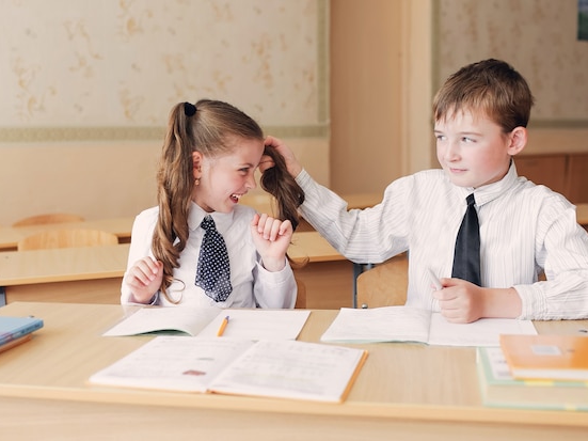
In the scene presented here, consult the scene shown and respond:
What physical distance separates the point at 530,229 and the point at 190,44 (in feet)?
12.7

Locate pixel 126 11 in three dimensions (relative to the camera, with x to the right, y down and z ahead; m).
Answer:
(-1.11, -1.38, 5.04)

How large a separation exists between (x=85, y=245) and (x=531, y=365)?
2.62m

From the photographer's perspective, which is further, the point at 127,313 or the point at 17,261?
the point at 17,261

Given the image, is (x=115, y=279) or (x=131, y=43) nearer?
(x=115, y=279)

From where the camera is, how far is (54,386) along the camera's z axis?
1.24 m

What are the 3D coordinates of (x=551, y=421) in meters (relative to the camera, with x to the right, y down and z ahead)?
(0.36, 0.28, 1.07)

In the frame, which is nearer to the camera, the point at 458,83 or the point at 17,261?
the point at 458,83

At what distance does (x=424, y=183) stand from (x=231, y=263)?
561 mm

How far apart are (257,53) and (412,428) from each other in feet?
15.0

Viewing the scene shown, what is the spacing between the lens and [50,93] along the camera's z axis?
486 cm

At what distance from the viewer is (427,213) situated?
79.3 inches

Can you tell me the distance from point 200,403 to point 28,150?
13.3 feet

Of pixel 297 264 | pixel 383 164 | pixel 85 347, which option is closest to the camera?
pixel 85 347

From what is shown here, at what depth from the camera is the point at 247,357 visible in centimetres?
130

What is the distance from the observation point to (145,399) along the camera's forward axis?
3.88 feet

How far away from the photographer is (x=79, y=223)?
3835mm

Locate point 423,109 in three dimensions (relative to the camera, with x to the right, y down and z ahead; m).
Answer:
(1.06, -0.91, 6.23)

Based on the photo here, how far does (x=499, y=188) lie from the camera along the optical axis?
1.86 m

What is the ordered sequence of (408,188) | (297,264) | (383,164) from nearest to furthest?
(408,188)
(297,264)
(383,164)

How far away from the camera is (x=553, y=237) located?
1766mm

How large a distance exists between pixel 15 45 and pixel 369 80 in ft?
9.11

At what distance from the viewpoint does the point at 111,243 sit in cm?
340
